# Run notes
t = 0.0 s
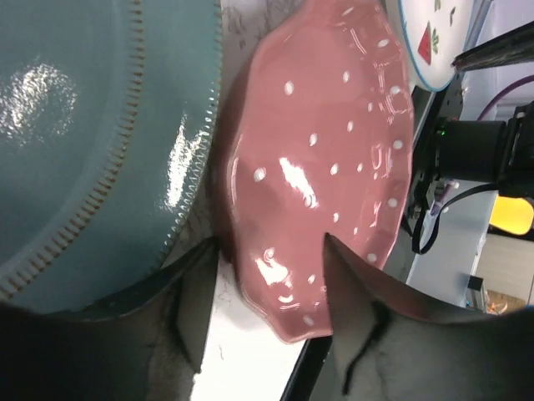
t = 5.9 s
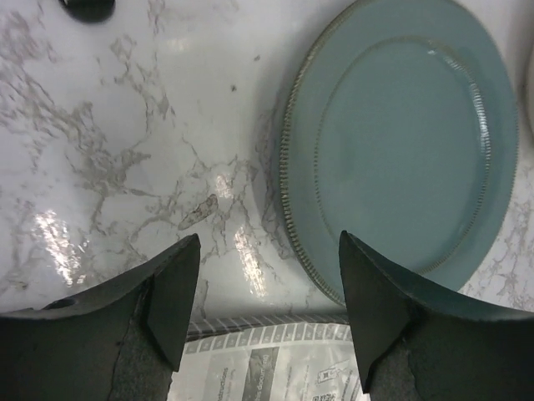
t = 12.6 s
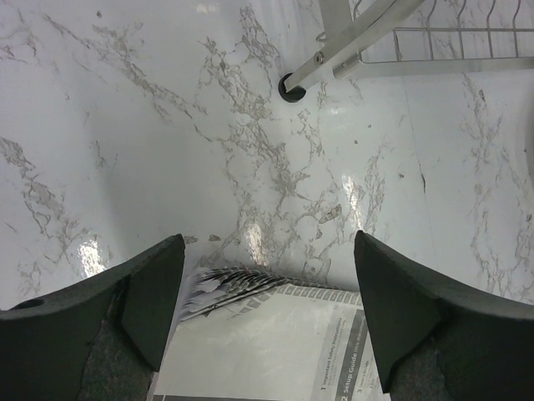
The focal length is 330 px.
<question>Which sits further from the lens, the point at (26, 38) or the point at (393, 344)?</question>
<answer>The point at (26, 38) is deeper.</answer>
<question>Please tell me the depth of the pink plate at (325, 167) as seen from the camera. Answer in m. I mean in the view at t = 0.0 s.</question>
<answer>Roughly 0.198 metres.</answer>
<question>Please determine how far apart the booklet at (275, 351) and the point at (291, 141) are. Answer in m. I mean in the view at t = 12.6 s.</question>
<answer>Just about 0.170 metres.</answer>
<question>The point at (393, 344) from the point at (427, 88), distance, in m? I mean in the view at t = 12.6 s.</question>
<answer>The distance is about 0.311 metres.</answer>
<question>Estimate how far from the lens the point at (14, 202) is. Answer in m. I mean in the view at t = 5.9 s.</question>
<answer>Estimated at 0.145 metres.</answer>
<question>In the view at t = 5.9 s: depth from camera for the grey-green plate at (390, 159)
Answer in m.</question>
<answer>I'd say 0.237 metres.</answer>
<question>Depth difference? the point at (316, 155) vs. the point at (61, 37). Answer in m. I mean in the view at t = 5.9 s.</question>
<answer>The gap is 0.053 metres.</answer>
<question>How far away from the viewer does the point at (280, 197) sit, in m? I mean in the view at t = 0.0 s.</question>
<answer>About 0.174 metres from the camera.</answer>
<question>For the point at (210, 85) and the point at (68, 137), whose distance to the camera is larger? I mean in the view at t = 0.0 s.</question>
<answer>It would be the point at (210, 85).</answer>
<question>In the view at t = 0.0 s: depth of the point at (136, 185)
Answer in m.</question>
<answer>Maybe 0.114 metres.</answer>
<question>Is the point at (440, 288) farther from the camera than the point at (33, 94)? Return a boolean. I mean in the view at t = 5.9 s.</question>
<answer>false</answer>
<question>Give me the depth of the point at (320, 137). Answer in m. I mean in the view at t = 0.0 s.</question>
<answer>Around 0.189 metres.</answer>
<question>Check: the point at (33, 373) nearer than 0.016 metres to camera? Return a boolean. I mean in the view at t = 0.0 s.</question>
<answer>false</answer>
